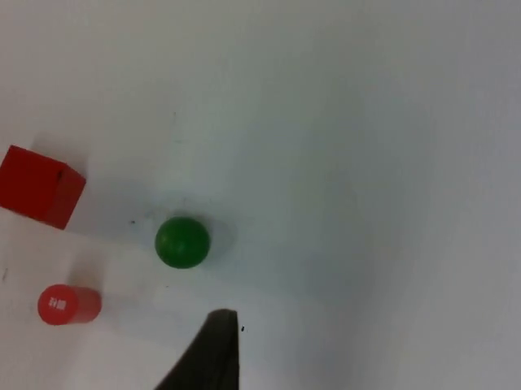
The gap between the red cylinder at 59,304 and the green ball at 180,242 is 2.3 inches.
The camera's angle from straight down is 16°.
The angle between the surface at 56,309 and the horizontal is 1°.
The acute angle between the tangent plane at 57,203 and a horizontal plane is 89°.
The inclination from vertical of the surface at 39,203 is 85°.
